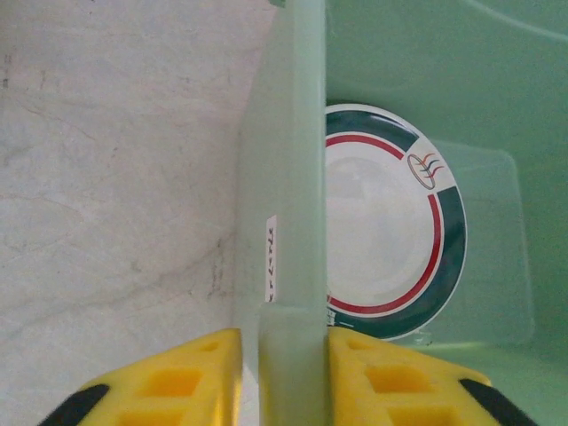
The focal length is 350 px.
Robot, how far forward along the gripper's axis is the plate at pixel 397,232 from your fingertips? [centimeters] About 18.0 cm, forward only.
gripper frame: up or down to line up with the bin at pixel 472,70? To aim directly at the bin at pixel 472,70, the end effector must shift, in its own frame, up.
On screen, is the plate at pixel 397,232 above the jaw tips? Yes.
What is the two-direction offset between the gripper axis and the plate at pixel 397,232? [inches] Move 3.8 in to the right and 2.6 in down.
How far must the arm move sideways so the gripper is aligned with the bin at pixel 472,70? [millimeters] My estimate is 138 mm to the right.
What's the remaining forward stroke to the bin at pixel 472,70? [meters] The bin at pixel 472,70: 0.199 m.
